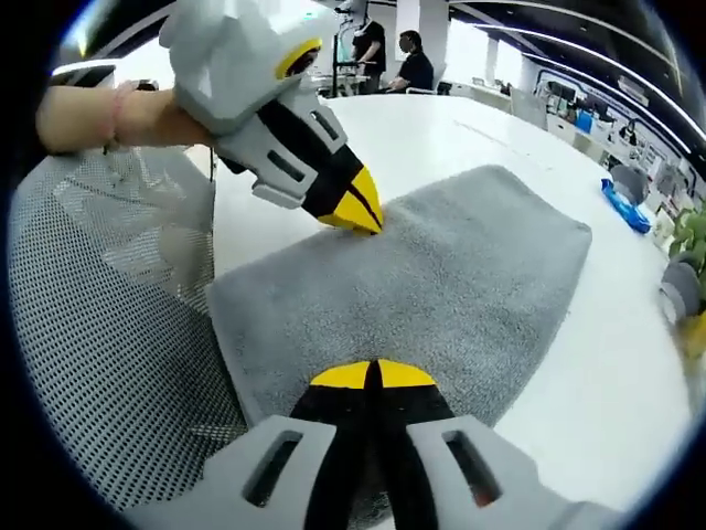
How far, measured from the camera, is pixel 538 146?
470mm

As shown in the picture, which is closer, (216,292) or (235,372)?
(235,372)

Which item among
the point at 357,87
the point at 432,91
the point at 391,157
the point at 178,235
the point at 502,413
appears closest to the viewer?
the point at 502,413

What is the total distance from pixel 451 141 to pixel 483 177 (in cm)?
17.1

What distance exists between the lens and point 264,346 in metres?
0.120

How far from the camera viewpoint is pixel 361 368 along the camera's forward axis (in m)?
0.095

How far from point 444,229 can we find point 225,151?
172 millimetres

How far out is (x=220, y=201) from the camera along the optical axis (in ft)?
0.830

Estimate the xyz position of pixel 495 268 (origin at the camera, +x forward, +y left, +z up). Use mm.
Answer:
(161, -101, -9)

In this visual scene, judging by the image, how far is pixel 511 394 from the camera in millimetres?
97

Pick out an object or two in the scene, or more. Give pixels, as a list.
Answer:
- mesh chair (100, 364)

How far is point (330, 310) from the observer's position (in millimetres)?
137

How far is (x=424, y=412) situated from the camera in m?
0.064

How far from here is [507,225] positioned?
0.200 meters

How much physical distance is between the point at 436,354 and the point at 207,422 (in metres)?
0.146

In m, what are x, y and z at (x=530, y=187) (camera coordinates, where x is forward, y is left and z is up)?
(0.279, -0.250, 0.106)

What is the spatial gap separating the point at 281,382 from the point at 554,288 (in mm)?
210

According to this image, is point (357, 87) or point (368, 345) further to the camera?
point (357, 87)
